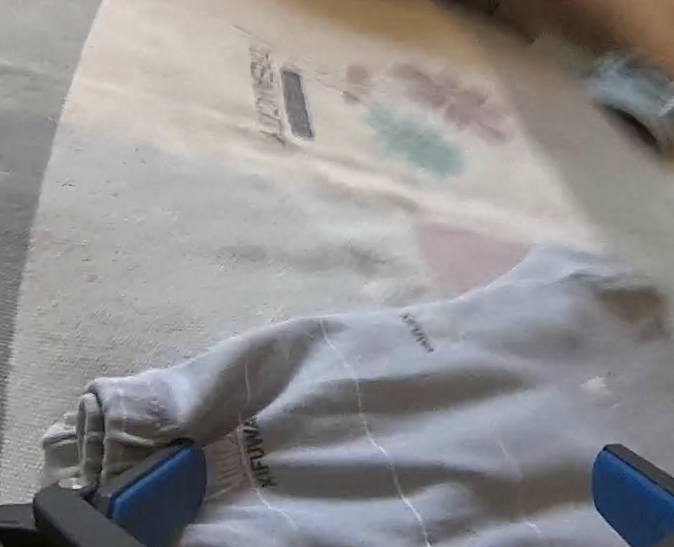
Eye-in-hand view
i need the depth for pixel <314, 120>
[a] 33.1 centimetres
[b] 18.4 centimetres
[a]
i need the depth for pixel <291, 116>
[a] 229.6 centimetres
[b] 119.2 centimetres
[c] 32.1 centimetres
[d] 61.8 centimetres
[c]
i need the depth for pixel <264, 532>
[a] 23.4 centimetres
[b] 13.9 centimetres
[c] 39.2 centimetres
[b]
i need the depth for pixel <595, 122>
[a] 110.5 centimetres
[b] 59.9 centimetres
[b]
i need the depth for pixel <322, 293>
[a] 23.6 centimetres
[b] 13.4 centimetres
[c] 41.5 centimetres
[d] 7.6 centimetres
[a]
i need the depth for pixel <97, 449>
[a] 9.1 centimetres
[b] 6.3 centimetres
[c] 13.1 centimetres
[c]
